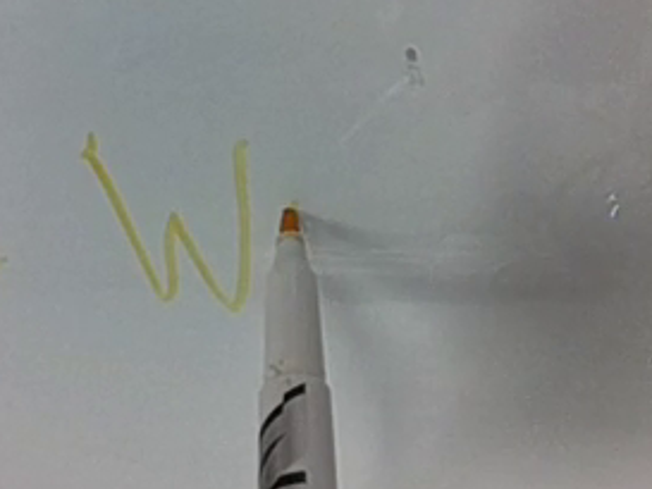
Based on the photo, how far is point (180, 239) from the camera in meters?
0.151

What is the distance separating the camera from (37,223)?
0.157 metres

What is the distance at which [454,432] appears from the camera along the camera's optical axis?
17.1 centimetres

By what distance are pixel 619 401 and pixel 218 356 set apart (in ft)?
0.270

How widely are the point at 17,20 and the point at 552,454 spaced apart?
0.136 meters

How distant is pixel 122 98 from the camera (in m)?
0.132

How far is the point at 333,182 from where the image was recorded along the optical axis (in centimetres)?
13.3

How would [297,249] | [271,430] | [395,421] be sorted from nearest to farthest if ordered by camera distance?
[271,430] → [297,249] → [395,421]

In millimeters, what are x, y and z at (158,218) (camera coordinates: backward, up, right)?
(-148, 5, -30)

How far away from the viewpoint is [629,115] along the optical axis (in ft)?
0.370

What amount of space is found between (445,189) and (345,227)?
0.064 ft

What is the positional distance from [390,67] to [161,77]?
3.7 centimetres

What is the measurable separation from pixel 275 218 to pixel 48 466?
0.133m

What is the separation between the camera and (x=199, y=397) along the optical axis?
7.22 inches

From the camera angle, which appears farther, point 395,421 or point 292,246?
point 395,421

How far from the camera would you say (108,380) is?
187 millimetres

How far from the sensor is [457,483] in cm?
18.4

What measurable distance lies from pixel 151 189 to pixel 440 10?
0.063 meters

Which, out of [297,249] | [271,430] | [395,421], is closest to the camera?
[271,430]

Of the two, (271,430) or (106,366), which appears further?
(106,366)

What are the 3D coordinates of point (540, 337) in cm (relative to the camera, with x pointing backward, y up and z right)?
(-14.7, -1.7, 3.9)

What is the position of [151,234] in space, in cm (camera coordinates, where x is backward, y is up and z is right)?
(-15.1, 0.2, -3.2)

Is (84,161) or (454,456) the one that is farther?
(454,456)
